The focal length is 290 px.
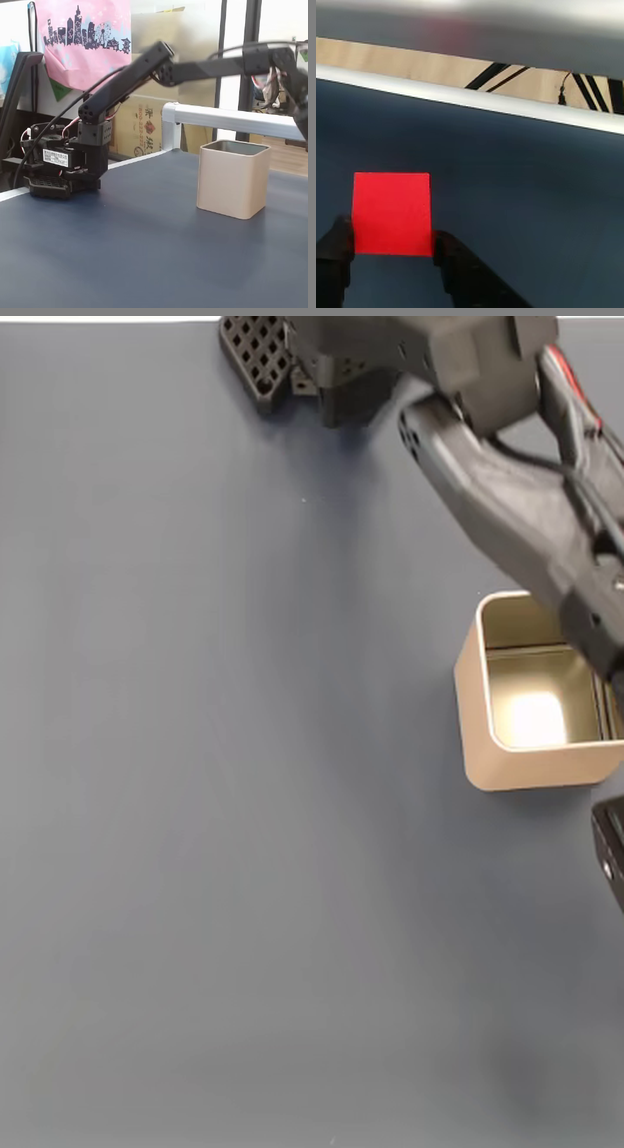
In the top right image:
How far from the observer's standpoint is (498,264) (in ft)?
0.680

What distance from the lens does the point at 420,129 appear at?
0.720ft

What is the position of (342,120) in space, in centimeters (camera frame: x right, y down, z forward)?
(-9.8, -2.5, 21.1)

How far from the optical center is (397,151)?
21.3cm

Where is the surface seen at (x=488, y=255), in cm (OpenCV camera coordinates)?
(0.9, 6.5, 20.8)

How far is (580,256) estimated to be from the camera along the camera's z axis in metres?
0.218

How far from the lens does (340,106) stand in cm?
21.3

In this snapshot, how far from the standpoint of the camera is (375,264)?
0.624 feet

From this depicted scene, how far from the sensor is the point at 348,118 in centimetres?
21.2

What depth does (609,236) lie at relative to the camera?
0.223 meters

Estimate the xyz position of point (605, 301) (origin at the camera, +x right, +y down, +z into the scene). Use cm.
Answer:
(7.5, 8.6, 21.5)

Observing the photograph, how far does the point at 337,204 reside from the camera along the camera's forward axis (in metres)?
0.197
